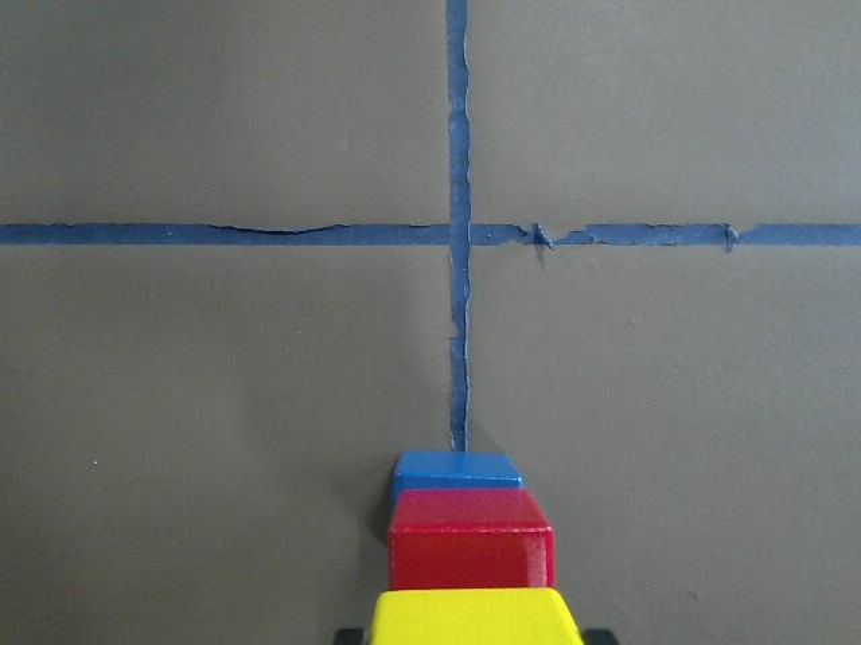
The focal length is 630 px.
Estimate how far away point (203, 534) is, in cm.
28.6
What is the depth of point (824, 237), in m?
0.291
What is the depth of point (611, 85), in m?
0.293
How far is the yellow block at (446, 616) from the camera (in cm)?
15.6
